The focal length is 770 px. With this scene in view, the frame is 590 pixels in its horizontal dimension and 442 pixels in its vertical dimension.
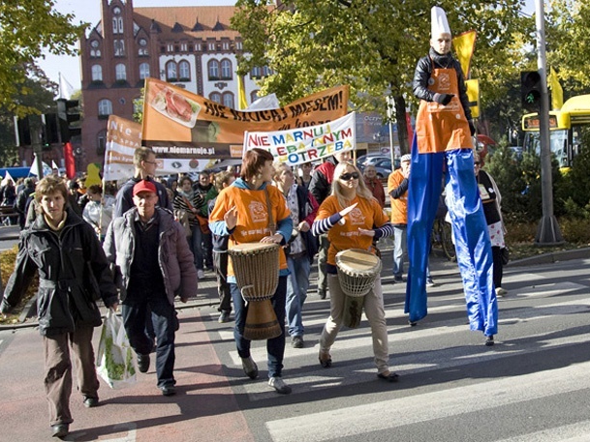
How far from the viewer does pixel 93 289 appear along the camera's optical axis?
591 centimetres

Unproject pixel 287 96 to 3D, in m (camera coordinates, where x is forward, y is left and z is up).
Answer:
(19.16, 0.19, 3.12)

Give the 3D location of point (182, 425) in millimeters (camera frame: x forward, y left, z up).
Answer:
(5672, 831, -1512)

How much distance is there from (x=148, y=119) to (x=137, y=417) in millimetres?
6721

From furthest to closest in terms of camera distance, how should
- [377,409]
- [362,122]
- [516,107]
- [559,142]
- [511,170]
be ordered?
[362,122], [516,107], [559,142], [511,170], [377,409]

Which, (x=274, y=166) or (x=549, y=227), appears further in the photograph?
(x=549, y=227)

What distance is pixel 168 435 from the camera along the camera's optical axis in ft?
17.9

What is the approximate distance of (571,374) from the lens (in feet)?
20.3

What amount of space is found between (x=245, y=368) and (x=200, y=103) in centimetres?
636

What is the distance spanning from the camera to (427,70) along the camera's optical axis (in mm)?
7565

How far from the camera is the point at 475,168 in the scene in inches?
323

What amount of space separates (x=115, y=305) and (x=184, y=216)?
580 cm

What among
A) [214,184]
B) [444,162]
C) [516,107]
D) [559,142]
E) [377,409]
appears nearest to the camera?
[377,409]

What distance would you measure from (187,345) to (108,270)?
2607 millimetres

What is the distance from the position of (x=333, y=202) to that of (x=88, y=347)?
2.37m

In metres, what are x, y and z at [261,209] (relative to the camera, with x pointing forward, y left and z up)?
(6.30, 0.28, 0.10)

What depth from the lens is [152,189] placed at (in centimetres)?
642

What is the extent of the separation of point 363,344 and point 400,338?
0.42 m

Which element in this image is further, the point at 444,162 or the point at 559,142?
the point at 559,142

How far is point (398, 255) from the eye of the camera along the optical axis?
1140 centimetres

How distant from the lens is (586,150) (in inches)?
629

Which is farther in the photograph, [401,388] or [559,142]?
[559,142]

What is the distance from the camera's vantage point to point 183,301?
6.45 metres
